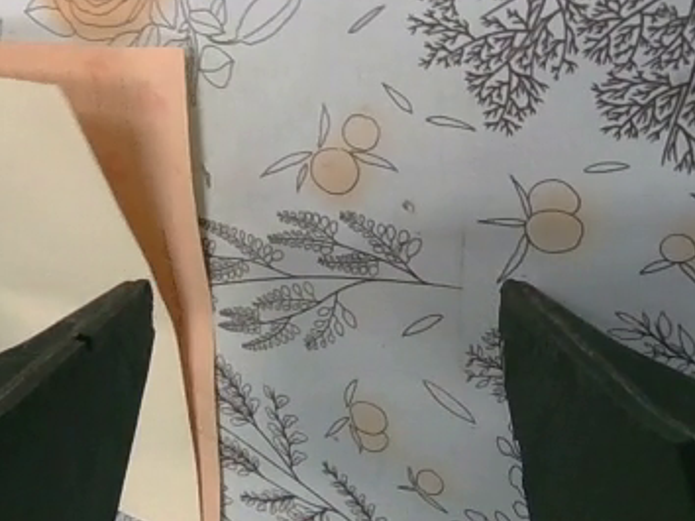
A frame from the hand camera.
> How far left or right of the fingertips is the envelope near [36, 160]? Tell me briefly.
Roughly 2.8 inches left.
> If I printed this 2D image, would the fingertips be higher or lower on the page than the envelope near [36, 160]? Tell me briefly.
In the 2D image, the fingertips appear lower than the envelope near [36, 160].
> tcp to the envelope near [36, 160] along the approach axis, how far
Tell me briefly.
1.9 inches along the approach axis.
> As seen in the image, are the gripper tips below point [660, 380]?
No.
